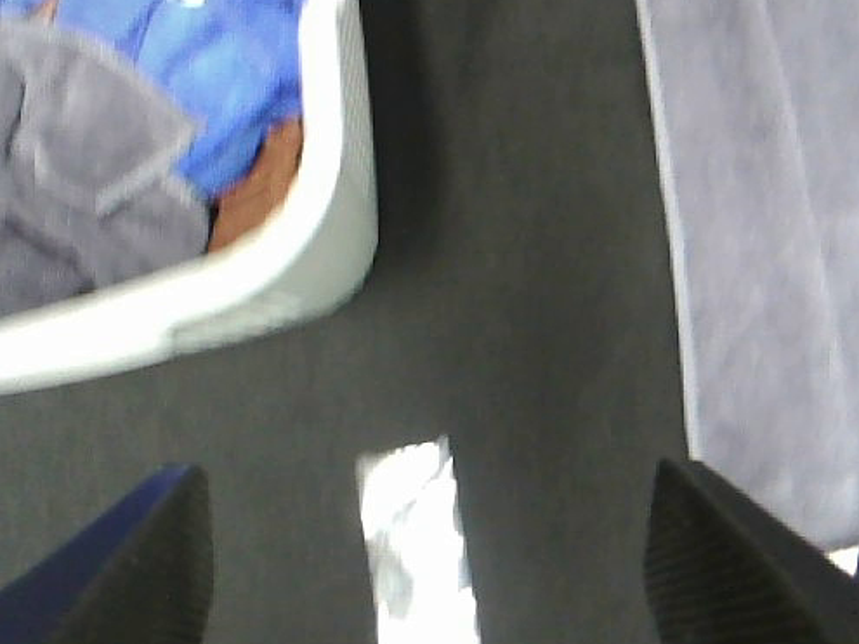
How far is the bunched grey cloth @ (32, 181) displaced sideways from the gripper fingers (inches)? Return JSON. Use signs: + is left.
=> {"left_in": 6.2}
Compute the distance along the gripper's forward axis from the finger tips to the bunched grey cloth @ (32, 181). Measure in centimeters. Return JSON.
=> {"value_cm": 24.7}
